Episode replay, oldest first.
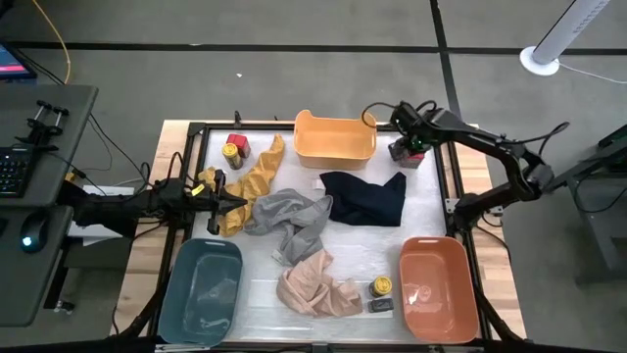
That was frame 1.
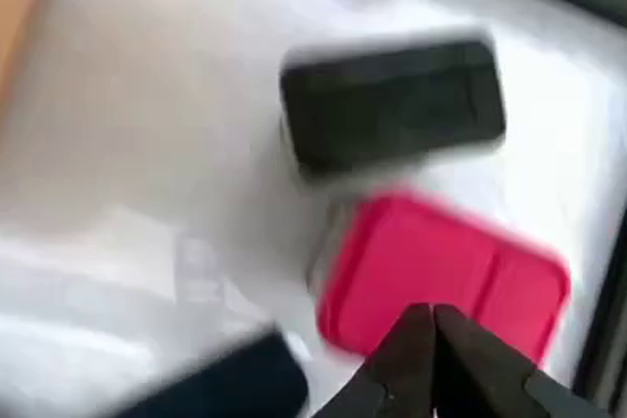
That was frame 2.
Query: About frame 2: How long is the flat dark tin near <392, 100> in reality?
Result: Best guess, 2.3 inches.
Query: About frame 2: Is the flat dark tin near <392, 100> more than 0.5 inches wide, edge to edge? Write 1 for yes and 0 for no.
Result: 1
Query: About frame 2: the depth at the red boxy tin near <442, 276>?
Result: Roughly 5.7 inches from the viewpoint.
